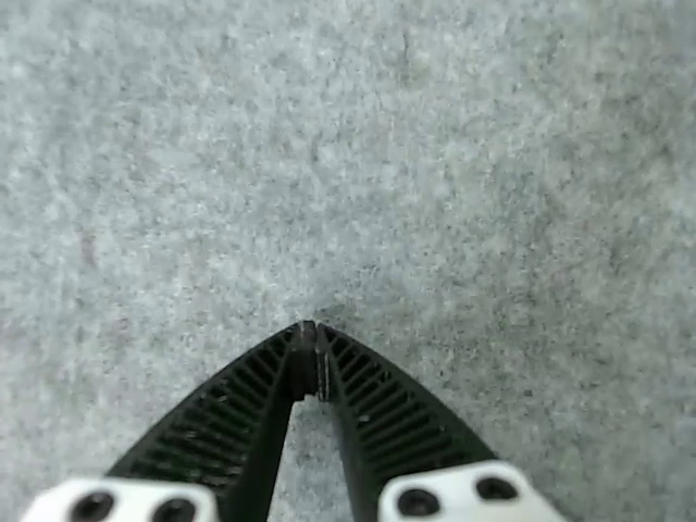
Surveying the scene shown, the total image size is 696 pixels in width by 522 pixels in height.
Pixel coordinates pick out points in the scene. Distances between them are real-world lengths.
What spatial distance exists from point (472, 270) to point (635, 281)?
0.142ft

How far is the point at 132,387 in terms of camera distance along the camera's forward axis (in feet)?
0.536

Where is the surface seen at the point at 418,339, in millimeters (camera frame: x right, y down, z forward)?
(25, 25, 147)

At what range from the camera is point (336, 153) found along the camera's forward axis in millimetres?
152

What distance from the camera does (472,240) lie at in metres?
0.144

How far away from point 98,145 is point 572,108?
14.8 cm

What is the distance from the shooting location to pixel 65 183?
0.550ft

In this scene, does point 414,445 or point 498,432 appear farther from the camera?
point 498,432

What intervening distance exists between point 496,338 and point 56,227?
14.7 centimetres

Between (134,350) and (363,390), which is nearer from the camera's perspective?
(363,390)

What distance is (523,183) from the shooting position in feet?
0.465

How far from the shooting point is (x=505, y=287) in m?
0.143

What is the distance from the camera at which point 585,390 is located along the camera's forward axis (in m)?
0.139

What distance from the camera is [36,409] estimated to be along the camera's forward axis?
6.63 inches

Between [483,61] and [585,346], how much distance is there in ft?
0.282

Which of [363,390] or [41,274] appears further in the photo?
[41,274]

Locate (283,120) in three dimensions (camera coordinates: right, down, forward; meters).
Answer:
(-0.016, -0.043, 0.155)

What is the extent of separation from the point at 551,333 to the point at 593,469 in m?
0.039

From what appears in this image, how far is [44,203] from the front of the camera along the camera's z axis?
0.168 metres

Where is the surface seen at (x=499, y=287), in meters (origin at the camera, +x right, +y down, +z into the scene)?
(0.048, 0.009, 0.143)

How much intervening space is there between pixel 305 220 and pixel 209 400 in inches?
2.75
